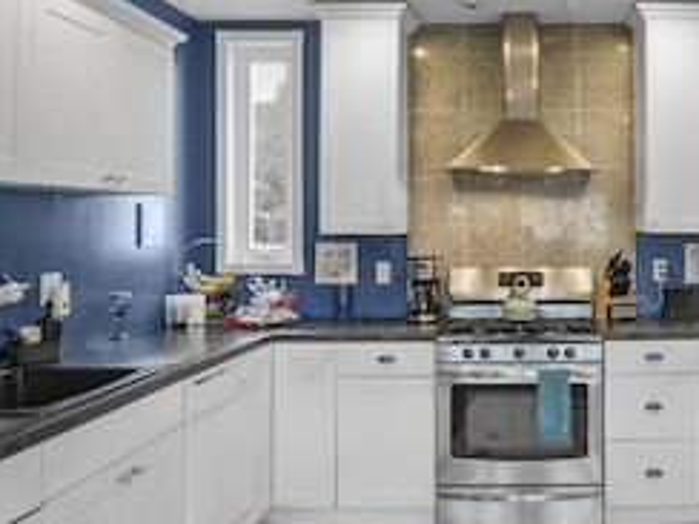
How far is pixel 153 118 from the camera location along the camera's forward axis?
3956 mm

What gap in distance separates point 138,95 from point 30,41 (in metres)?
0.79

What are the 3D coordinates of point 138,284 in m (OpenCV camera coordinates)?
(-0.91, 0.10, 4.49)

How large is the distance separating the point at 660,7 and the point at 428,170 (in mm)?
1469

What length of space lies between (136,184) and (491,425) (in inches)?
71.4

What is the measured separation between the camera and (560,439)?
13.3 ft

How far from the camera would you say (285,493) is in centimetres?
438

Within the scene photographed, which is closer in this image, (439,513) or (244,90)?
(439,513)

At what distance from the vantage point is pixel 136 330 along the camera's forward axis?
4447 mm

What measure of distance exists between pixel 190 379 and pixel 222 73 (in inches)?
84.5

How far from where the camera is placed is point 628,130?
4708 millimetres

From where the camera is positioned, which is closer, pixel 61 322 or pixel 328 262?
pixel 61 322

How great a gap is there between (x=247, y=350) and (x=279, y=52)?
1.77m

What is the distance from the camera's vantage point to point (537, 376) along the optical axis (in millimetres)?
4088

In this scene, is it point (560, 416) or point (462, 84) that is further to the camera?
point (462, 84)

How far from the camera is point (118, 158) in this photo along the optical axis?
12.0 ft

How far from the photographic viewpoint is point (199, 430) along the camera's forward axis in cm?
349

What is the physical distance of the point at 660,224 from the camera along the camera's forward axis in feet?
14.4

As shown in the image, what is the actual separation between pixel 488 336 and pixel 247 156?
1683 millimetres

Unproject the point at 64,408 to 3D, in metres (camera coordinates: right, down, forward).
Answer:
(-0.68, 0.36, 2.51)

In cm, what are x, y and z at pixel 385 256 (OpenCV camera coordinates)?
(21, -3, 493)
